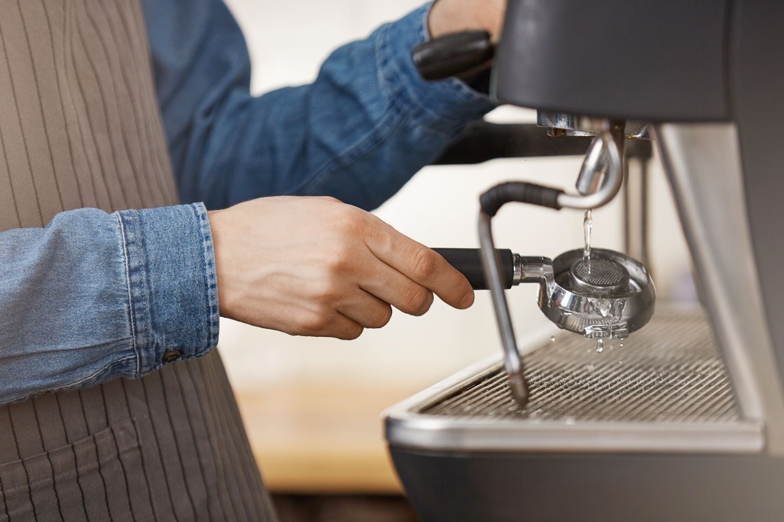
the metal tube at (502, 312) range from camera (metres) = 0.744
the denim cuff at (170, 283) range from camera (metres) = 0.789
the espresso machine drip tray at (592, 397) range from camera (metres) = 0.772
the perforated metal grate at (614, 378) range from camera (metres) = 0.820
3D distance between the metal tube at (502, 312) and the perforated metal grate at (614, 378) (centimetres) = 12.6
